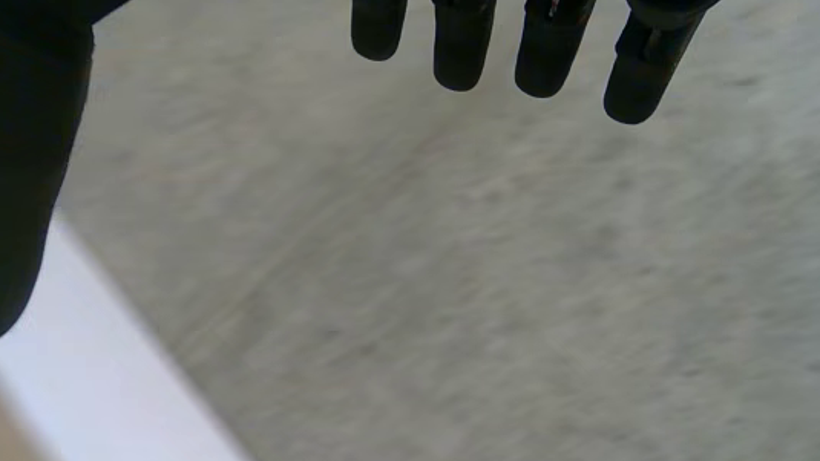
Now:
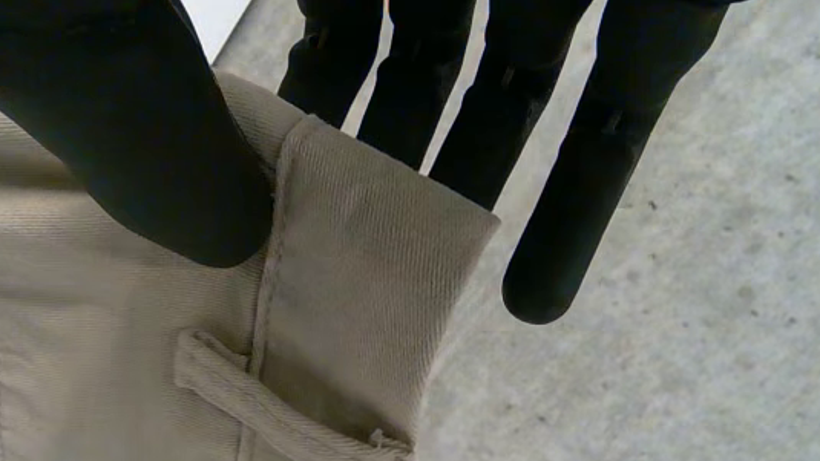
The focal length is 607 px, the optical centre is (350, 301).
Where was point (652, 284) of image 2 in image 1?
[511, 210]
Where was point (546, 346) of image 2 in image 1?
[384, 268]
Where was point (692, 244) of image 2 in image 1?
[560, 170]
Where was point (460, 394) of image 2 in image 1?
[279, 313]
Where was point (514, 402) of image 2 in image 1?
[339, 327]
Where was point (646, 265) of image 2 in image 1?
[507, 188]
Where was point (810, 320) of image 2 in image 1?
[664, 270]
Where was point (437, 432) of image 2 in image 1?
[245, 356]
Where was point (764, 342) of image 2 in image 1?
[615, 288]
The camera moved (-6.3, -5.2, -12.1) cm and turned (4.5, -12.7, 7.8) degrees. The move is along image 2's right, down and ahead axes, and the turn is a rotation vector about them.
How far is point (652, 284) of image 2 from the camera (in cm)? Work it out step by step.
In image 1: (511, 210)
Lens distortion: small
Corrected for the turn = (511, 210) rotated by (-4.5, 12.7, -7.8) degrees = (651, 220)
Disparity in y = 220 - 284 = -64 px
Pixels from centre = 220 - 301 = -81 px
Depth = (focal length * move down - pixels from centre * move ahead) / disparity = (607 * (-5.2) - (-81) * (-12.1)) / (-64) = (-3156.4 - 980.1) / (-64) = -4136.5 / (-64) = 64.6 cm
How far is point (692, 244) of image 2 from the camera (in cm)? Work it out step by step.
In image 1: (560, 170)
Lens distortion: small
Corrected for the turn = (560, 170) rotated by (-4.5, 12.7, -7.8) degrees = (701, 169)
Disparity in y = 169 - 244 = -75 px
Pixels from centre = 169 - 301 = -132 px
Depth = (focal length * move down - pixels from centre * move ahead) / disparity = (607 * (-5.2) - (-132) * (-12.1)) / (-75) = (-3156.4 - 1597.2) / (-75) = -4753.6 / (-75) = 63.4 cm
